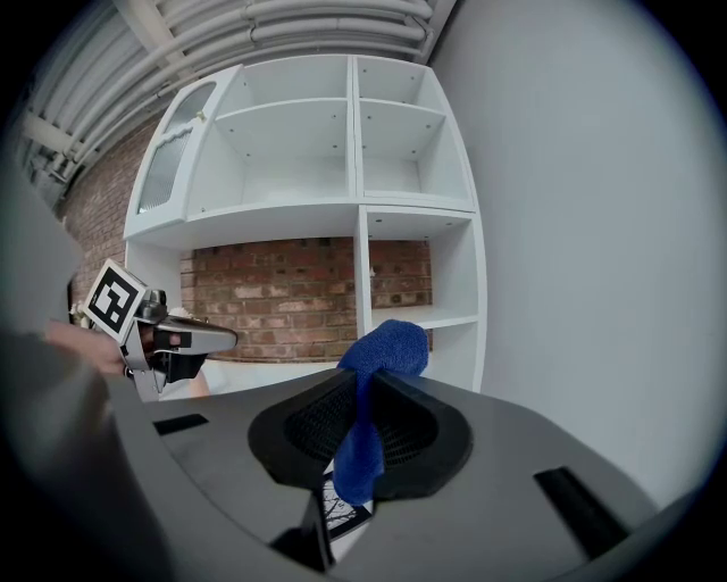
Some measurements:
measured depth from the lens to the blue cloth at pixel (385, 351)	4.2 inches.
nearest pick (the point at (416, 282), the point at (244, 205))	The point at (244, 205).
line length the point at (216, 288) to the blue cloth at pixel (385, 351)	30.0 inches.
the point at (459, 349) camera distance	16.8 inches.
